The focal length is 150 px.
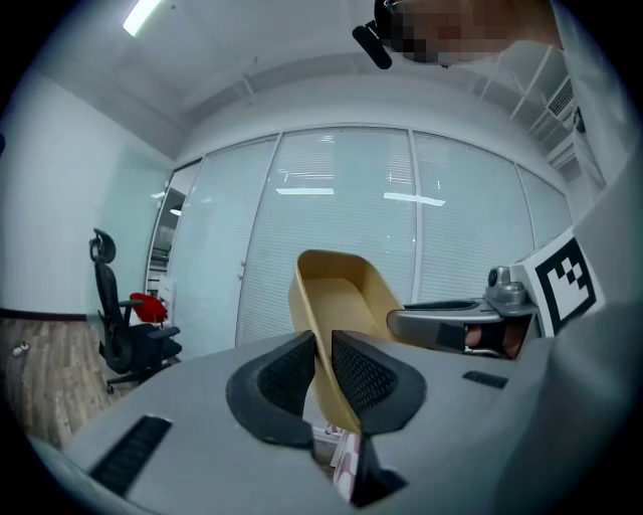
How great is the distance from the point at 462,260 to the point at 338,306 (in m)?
0.953

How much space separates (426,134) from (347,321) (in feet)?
4.682

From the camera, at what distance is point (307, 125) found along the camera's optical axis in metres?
1.029

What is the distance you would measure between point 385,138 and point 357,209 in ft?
2.090

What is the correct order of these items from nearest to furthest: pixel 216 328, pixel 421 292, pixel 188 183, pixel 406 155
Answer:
pixel 421 292
pixel 406 155
pixel 216 328
pixel 188 183

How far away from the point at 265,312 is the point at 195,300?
724 millimetres

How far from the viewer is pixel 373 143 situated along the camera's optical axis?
2.963 feet

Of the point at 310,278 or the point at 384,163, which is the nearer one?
the point at 310,278

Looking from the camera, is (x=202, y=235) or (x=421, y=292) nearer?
(x=421, y=292)

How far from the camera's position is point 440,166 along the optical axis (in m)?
0.781

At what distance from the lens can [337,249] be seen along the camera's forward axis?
2.780 ft

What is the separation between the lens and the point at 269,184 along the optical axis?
102.6 cm

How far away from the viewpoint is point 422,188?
792 mm

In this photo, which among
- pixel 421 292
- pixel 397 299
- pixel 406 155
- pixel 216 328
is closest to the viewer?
pixel 397 299

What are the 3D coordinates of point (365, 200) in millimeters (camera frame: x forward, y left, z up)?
(856, -260, 336)

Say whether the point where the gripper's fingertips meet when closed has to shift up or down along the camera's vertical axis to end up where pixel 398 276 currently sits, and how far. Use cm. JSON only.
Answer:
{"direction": "down", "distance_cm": 5.0}

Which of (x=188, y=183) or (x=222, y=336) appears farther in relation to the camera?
(x=188, y=183)

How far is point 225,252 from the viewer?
1.021 m

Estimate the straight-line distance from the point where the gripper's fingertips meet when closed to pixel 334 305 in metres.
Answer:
0.046

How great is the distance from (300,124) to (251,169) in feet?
1.903

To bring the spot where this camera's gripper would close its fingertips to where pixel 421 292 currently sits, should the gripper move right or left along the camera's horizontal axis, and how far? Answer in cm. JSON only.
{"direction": "right", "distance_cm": 52.9}

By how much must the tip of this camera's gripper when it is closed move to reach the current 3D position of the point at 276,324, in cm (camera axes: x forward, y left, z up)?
(75.3, 28.1, -36.0)

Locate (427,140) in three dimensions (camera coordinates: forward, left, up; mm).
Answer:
(821, -783, 864)

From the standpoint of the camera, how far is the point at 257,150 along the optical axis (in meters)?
1.131

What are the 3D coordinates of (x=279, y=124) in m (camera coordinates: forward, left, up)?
(1.110, 0.385, 1.224)

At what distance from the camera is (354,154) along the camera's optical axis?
919mm

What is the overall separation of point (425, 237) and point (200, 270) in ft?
5.352
